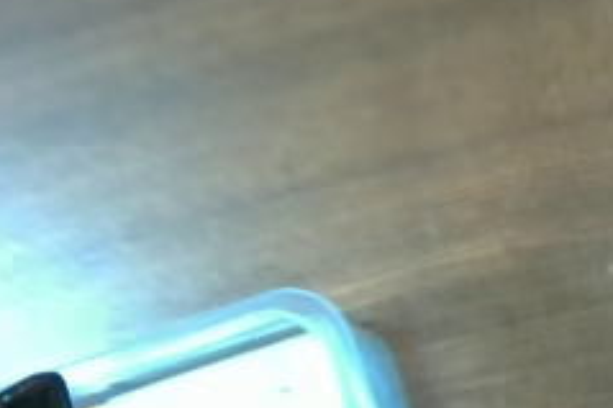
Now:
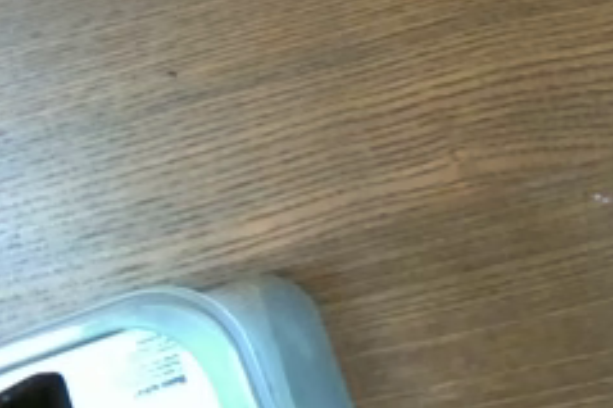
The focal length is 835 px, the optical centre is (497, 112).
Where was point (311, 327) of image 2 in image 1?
[386, 368]
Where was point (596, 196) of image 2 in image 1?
[610, 267]
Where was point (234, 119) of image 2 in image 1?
[333, 206]
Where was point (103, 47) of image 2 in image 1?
[239, 152]
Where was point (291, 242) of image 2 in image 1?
[372, 302]
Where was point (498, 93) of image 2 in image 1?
[534, 186]
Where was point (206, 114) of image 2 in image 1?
[312, 202]
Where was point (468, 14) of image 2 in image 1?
[511, 126]
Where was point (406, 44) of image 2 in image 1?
[464, 150]
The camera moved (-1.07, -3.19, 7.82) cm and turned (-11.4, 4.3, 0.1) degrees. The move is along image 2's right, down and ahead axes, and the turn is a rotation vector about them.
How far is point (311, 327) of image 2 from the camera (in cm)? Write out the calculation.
Same point in image 1: (386, 368)
Lens distortion: small
Without the rotation = (386, 368) rotated by (11.4, -4.3, -0.1) degrees = (327, 197)
Disparity in y = 197 - 327 = -130 px
Pixels from centre = 197 - 112 = 85 px
Depth = (focal length * move down - pixels from centre * move ahead) / disparity = (835 * (-3.19) - 85 * 7.82) / (-130) = (-2663.65 - 664.7) / (-130) = -3328.35 / (-130) = 25.6 cm
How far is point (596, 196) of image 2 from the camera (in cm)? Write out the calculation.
Same point in image 1: (610, 267)
Lens distortion: small
Without the rotation = (610, 267) rotated by (11.4, -4.3, -0.1) degrees = (545, 98)
Disparity in y = 98 - 196 = -98 px
Pixels from centre = 98 - 112 = -14 px
Depth = (focal length * move down - pixels from centre * move ahead) / disparity = (835 * (-3.19) - (-14) * 7.82) / (-98) = (-2663.65 - (-109.48)) / (-98) = -2554.17 / (-98) = 26.1 cm
